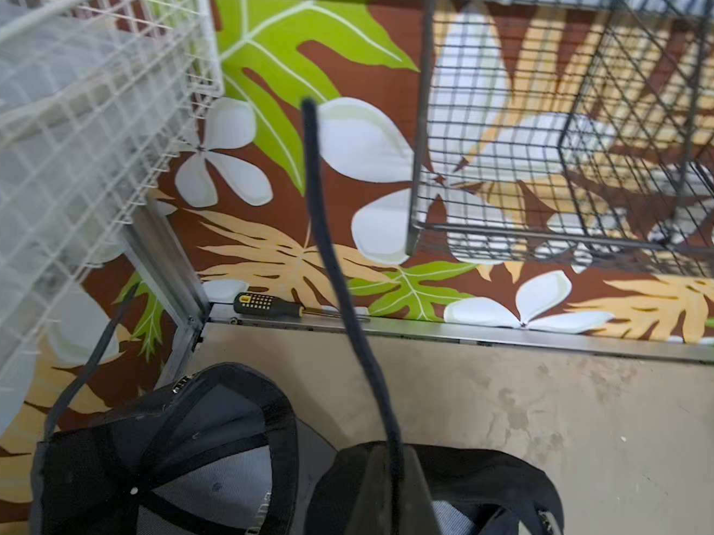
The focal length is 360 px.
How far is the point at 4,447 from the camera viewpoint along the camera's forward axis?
328 mm

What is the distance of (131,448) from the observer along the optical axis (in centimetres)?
36.8

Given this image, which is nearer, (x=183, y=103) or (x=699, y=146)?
(x=183, y=103)

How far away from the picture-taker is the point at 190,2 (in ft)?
0.732

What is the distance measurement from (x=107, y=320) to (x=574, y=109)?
490 millimetres

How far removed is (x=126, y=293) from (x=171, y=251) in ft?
0.206

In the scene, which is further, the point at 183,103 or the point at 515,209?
the point at 515,209

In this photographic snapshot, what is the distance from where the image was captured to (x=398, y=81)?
0.926 feet

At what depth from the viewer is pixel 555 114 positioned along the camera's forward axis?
0.281 metres

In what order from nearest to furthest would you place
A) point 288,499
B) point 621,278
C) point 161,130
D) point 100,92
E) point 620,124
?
point 100,92 < point 161,130 < point 620,124 < point 288,499 < point 621,278

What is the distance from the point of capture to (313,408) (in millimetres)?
436

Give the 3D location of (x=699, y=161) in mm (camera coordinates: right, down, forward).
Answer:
(301, -87, 288)

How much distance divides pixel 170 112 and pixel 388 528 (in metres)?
0.220

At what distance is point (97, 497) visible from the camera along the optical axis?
1.086ft

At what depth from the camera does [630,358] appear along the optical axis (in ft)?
1.488

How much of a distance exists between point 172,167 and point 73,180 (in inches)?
9.48

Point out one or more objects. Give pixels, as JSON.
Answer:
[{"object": "buckle", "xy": [549, 532]}]

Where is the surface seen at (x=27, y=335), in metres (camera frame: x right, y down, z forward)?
(-0.118, 0.023, 0.147)
